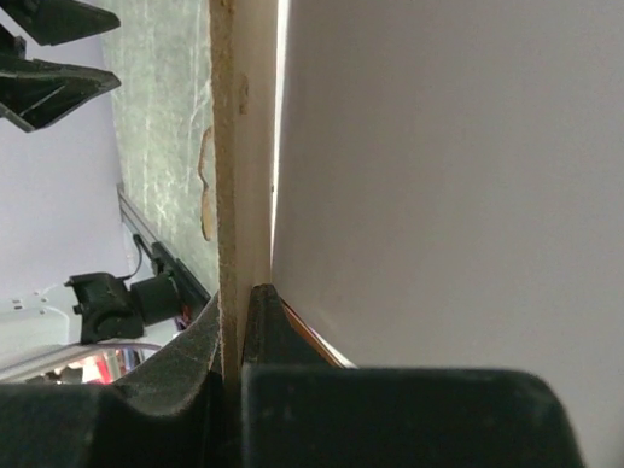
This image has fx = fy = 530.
Q: Estimate how far the spot at pixel x=293, y=247 lies from the spot at pixel x=397, y=381 in the physical scene.
A: 0.395 meters.
Q: The spot at pixel x=412, y=461 and the spot at pixel x=485, y=351: which of them is farther from the lens?
A: The spot at pixel x=485, y=351.
Q: What distance separates the spot at pixel x=157, y=204 from the camera?
A: 0.735 meters.
Q: Along the viewing direction, how far away is the spot at pixel x=564, y=62?
A: 0.209 meters.
Q: Please give distance of the spot at pixel x=157, y=204 from the spot at pixel x=485, y=351.
A: 0.560 meters.
Q: what's the gap in depth from the spot at pixel x=397, y=381 to the spot at pixel x=327, y=181
A: 0.330 meters.
Q: How far is the spot at pixel x=412, y=461 located from the spot at pixel x=564, y=62?
A: 0.215 meters.
Q: How far from the camera would you say the spot at pixel x=293, y=247 is?
A: 0.429 meters.
